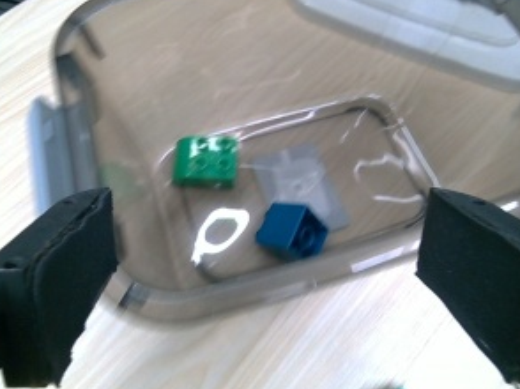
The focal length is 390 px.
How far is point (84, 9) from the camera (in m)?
0.19
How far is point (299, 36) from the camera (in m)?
0.35
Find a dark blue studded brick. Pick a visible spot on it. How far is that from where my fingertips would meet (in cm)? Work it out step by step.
Where the fingertips would meet: pixel (267, 214), depth ≈ 11.4 cm
Dark blue studded brick: pixel (294, 230), depth ≈ 23.9 cm
Ahead = object depth − fingertip depth = 23.9 − 11.4 = 12.5 cm
Right of the fingertips ≈ 2.7 cm
Down from the fingertips ≈ 1.8 cm
Straight-line distance = √(ahead² + right² + down²) = √(12.5² + 2.7² + 1.8²) = 12.9 cm
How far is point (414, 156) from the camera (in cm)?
29.4
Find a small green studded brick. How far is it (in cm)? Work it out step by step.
Pixel: (204, 163)
Opposite edges: (174, 162), (237, 162)
Apparent size = 237 − 174 = 63 px
Real size ≈ 4.5 cm
Distance from the camera = focal length × real size ÷ apparent size = 390 × 4.5 ÷ 63 = 27.9 cm
